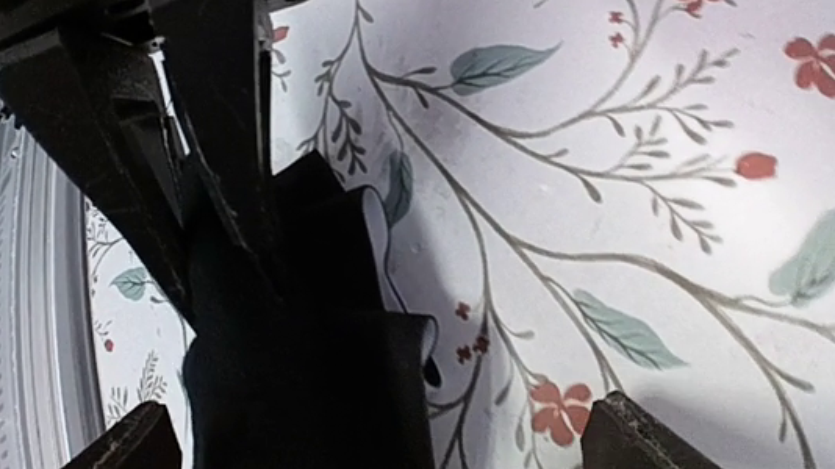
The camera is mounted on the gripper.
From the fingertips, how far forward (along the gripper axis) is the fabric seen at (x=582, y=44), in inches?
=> 2.5 inches
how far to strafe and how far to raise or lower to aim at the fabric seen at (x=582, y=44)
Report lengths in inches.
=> Right by 2.0 inches, up by 2.4 inches
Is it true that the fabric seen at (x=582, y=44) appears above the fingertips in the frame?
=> Yes
